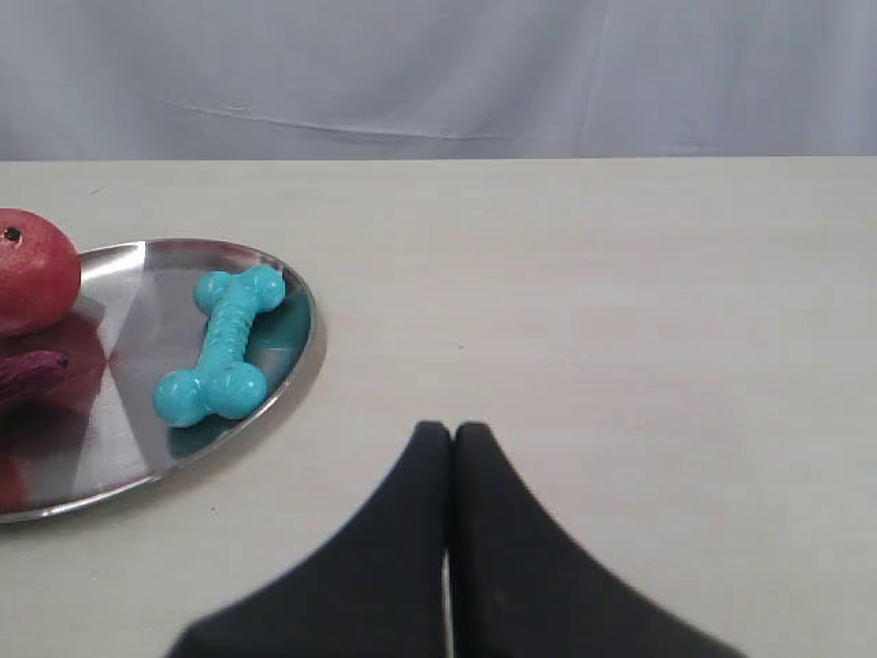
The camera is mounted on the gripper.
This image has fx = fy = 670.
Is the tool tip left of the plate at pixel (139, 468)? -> No.
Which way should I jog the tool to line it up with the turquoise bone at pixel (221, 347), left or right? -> left
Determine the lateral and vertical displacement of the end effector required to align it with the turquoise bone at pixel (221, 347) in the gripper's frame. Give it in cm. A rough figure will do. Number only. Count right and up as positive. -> (-12, -9)
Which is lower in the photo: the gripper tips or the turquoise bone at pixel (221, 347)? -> The gripper tips.
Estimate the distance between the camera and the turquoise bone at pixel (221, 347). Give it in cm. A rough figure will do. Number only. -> 40
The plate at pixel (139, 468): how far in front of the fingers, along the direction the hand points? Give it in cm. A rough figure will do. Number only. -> 20
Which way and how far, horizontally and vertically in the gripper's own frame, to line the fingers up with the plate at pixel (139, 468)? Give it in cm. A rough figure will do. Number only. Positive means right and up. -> (-15, -13)
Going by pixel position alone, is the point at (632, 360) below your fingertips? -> No.
